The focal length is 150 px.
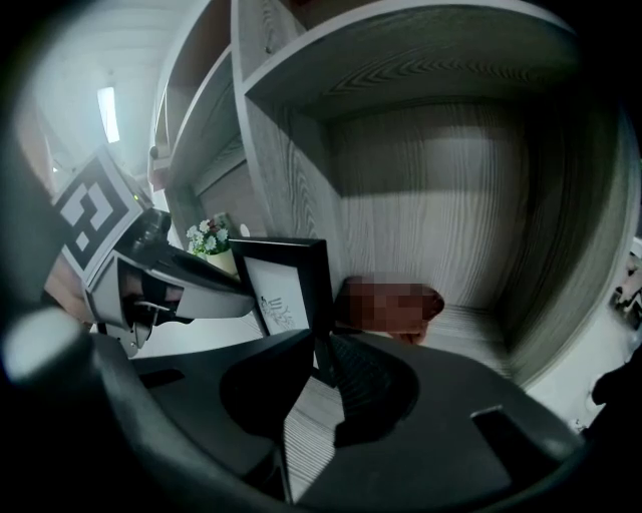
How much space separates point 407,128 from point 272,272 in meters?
0.212

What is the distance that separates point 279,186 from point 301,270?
2.80 inches

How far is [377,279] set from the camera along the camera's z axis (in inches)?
9.44

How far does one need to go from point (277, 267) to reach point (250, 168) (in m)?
0.081

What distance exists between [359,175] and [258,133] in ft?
0.449

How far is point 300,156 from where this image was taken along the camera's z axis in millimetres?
134

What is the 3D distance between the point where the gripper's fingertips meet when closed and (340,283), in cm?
12.9

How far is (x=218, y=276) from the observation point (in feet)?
0.532

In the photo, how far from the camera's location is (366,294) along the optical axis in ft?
0.682

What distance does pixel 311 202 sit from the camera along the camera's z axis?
15.6 centimetres

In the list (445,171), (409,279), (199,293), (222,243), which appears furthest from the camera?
(222,243)

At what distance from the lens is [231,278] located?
171mm

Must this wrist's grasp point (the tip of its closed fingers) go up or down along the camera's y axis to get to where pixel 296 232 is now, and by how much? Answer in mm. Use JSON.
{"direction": "up", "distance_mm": 72}

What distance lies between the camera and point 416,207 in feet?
0.546

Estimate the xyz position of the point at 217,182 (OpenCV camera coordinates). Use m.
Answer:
(-0.313, -0.214, 0.379)

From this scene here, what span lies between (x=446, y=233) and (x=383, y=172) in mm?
112

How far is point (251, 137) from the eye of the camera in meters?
0.089

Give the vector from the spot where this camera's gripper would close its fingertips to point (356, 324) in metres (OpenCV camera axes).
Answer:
(0.056, 0.044, 0.087)

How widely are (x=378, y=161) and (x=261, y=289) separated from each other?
0.653 feet

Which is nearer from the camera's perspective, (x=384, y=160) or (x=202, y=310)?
(x=202, y=310)

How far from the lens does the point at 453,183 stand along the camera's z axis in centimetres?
13.1

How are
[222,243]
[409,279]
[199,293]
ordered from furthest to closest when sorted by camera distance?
1. [222,243]
2. [409,279]
3. [199,293]

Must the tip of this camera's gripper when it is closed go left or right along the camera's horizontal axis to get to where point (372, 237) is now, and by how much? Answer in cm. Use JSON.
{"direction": "right", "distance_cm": 8.3}

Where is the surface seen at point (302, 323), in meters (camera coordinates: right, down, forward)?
(-0.015, 0.058, 0.118)

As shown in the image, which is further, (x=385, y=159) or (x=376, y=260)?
(x=376, y=260)

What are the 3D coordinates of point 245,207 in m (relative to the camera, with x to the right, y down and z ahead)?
(-0.194, -0.117, 0.355)

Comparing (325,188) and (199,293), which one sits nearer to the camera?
(199,293)
